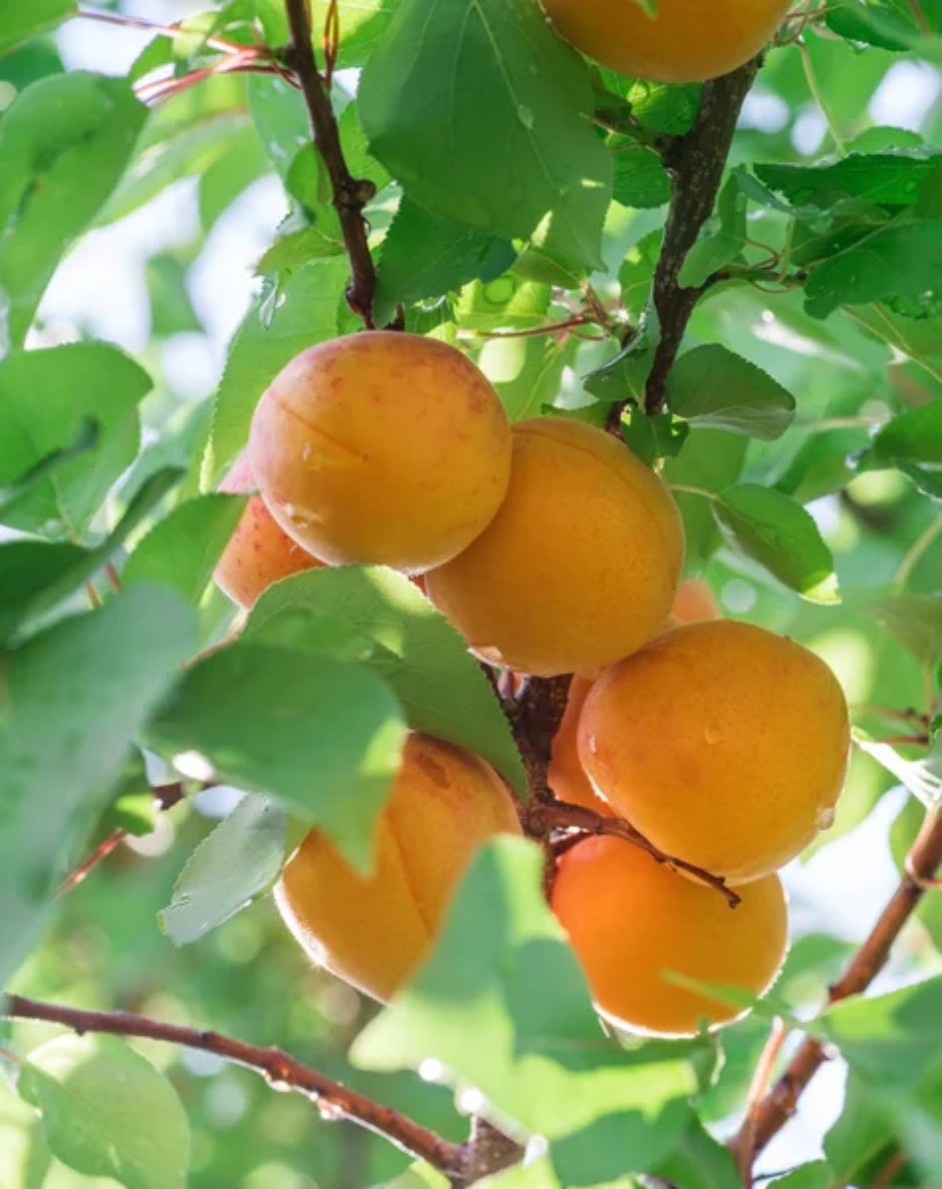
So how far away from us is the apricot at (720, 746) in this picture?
About 42.7 centimeters from the camera.
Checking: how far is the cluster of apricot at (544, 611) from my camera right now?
Looks like 41.8 centimeters.
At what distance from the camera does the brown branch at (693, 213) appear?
I'd estimate 43.6 centimeters.
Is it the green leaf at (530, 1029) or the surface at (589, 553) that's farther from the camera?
The surface at (589, 553), it's more distant.
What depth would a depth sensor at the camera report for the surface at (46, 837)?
The surface at (46, 837) sits about 30.6 centimeters away.
